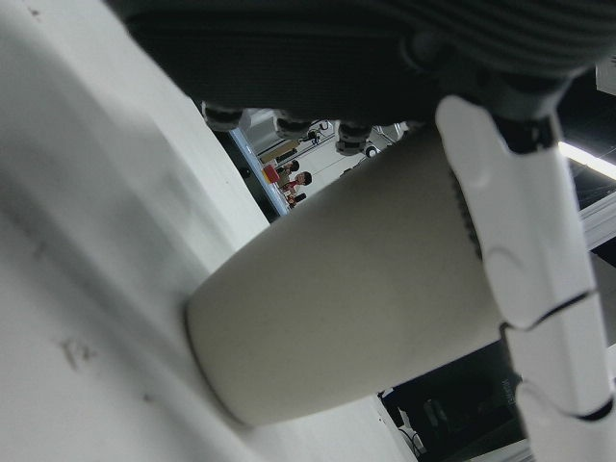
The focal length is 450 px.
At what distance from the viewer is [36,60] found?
0.480 feet

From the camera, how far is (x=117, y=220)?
0.14 m

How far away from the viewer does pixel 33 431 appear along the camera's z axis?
0.07 m

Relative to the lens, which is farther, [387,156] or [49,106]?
[49,106]

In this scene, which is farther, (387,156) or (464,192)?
(387,156)

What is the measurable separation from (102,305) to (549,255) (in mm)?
97

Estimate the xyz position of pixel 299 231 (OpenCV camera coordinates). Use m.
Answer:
(-0.003, 0.001, 0.120)

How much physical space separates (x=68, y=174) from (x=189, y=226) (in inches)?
3.65

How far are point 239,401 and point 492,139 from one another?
104mm

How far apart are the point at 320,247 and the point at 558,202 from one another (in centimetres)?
5.6

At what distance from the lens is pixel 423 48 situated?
0.07m

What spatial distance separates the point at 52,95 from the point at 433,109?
0.12 metres

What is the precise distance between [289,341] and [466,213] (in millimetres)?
58

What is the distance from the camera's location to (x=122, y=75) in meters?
0.25

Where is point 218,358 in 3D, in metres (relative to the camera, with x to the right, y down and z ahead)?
(-0.027, 0.039, 0.133)

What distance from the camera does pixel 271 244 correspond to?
125 millimetres

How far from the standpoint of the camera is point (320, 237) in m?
0.12

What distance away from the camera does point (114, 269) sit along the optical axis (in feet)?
0.40

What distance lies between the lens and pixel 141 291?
131 millimetres

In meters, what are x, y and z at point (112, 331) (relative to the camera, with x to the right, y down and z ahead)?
(-0.047, 0.024, 0.106)

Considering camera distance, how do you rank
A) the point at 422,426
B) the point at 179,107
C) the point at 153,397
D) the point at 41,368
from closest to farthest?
the point at 41,368
the point at 153,397
the point at 179,107
the point at 422,426

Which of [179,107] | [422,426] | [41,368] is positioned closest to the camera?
[41,368]

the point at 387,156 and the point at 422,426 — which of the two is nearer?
the point at 387,156
